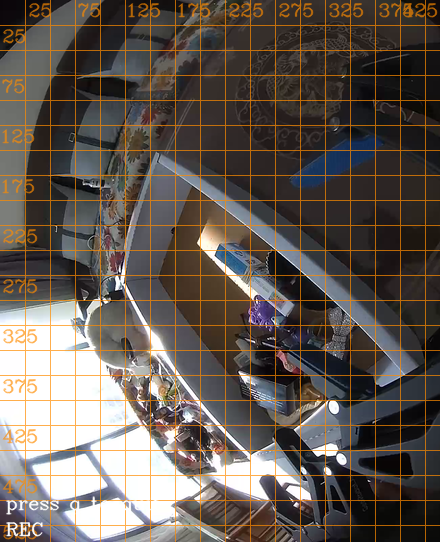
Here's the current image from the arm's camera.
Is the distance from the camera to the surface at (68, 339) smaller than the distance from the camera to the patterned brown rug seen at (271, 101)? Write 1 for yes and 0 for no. 0
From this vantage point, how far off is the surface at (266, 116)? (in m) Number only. 0.279
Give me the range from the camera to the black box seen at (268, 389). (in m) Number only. 0.257
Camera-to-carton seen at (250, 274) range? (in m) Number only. 0.278
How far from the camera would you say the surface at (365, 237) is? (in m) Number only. 0.218
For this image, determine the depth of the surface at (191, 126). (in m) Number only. 0.394
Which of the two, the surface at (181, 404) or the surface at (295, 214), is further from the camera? surface at (181, 404)
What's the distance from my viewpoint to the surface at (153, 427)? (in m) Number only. 0.859
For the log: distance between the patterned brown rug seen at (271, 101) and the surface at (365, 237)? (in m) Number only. 0.268
